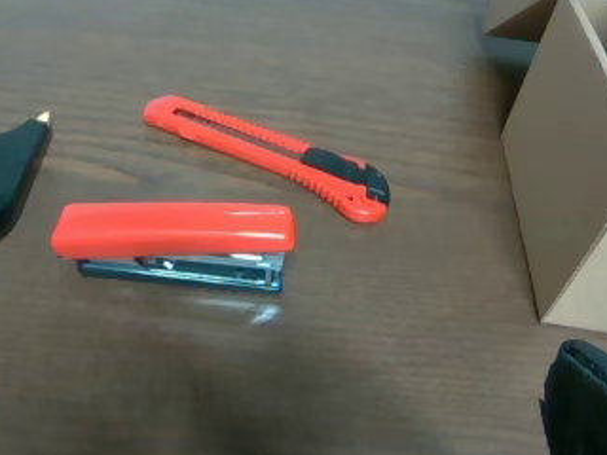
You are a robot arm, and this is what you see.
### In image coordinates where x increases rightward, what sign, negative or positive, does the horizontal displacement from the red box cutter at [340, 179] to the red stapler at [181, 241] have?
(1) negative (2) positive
(1)

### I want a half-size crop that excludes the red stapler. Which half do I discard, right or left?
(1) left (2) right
(1)

